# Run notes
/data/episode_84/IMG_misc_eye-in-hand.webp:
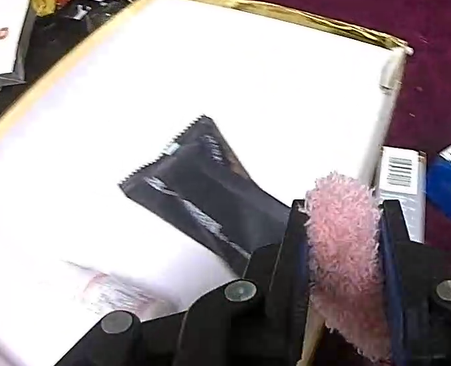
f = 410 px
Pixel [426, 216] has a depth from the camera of 0.232 m.
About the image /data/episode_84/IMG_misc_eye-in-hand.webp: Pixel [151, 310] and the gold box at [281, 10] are 0.245 m apart.
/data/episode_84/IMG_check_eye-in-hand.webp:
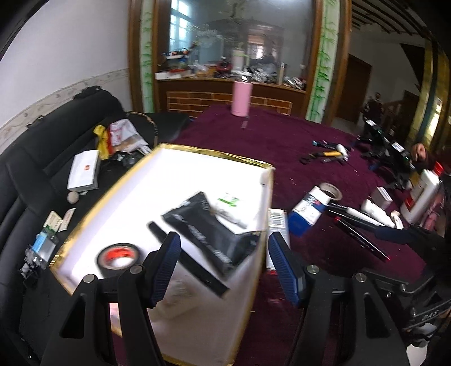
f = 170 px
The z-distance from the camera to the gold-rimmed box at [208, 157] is 0.331 m.
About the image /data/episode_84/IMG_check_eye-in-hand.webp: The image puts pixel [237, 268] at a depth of 0.175 m.
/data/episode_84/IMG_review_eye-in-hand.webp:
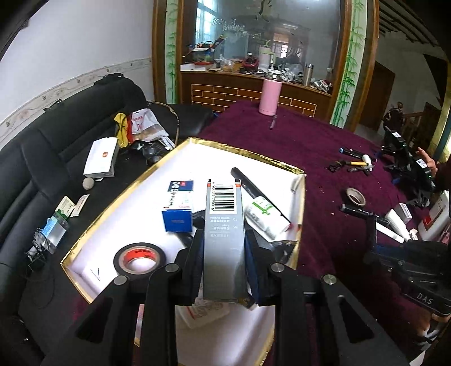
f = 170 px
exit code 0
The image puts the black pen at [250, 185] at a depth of 0.283 m.
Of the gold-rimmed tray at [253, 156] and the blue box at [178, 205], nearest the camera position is the blue box.
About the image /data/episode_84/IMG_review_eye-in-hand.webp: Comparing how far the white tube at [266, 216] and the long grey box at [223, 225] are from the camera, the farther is the white tube.
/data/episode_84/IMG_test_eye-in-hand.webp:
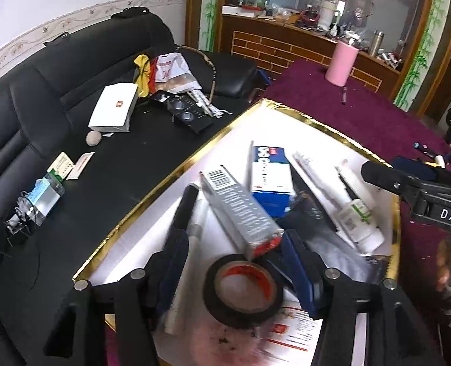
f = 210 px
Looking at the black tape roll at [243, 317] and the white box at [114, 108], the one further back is the white box.
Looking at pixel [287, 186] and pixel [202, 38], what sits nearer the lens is pixel [287, 186].
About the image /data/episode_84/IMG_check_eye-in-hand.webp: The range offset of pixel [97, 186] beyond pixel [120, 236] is 0.528 m.
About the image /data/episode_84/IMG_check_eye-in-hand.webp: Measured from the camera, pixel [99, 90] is 0.881 m away.
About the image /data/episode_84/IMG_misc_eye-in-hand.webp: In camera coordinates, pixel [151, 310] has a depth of 0.177 m.
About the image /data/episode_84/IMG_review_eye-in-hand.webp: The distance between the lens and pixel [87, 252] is 0.157 m.
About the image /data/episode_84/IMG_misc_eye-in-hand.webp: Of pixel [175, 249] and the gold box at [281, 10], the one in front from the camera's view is pixel [175, 249].
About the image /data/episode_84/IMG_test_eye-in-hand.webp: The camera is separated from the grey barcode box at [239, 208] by 0.159 m.
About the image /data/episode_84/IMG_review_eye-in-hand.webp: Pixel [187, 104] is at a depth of 1.265 m.
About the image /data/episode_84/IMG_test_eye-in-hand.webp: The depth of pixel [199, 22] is 1.196 m.
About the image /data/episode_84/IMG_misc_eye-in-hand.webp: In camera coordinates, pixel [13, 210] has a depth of 0.251 m.
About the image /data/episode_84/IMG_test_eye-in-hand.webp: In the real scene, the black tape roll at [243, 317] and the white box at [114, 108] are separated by 0.863 m, point to point.
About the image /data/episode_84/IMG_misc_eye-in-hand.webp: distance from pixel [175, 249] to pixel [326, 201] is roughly 0.135 m
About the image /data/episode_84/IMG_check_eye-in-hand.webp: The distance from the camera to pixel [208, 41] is 1.021 m.
